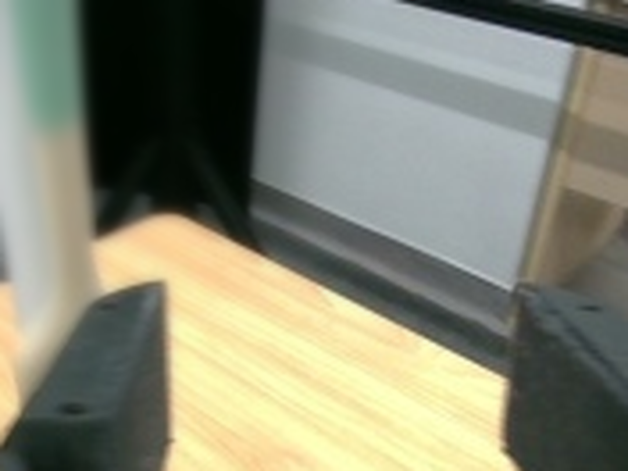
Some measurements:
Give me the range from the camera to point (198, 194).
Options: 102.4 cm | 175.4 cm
175.4 cm
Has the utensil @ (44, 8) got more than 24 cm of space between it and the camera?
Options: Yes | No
No
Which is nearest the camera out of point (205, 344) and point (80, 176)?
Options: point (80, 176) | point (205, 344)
point (80, 176)
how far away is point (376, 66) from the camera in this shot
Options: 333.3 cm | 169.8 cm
169.8 cm
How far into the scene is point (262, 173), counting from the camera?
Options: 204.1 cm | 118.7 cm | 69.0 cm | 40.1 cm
204.1 cm
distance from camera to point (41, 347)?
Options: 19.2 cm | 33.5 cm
19.2 cm
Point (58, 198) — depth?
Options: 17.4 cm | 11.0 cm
17.4 cm
